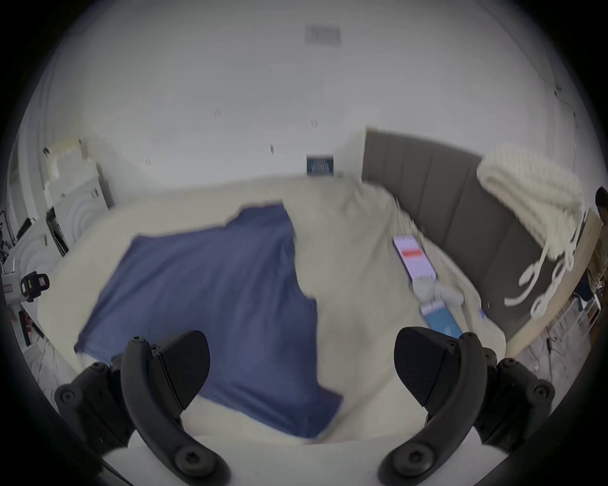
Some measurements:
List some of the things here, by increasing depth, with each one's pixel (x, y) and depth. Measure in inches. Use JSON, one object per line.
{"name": "smartphone", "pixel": [435, 314], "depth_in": 11.8}
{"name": "white game controller", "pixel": [426, 289], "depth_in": 13.0}
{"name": "smartphone", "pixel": [416, 264], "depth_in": 16.3}

